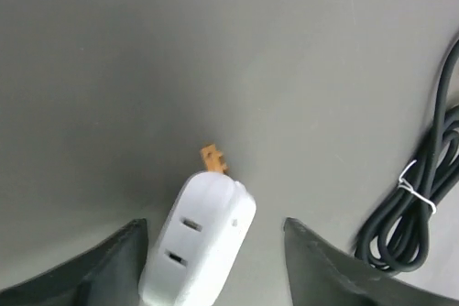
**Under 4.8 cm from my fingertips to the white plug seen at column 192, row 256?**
yes

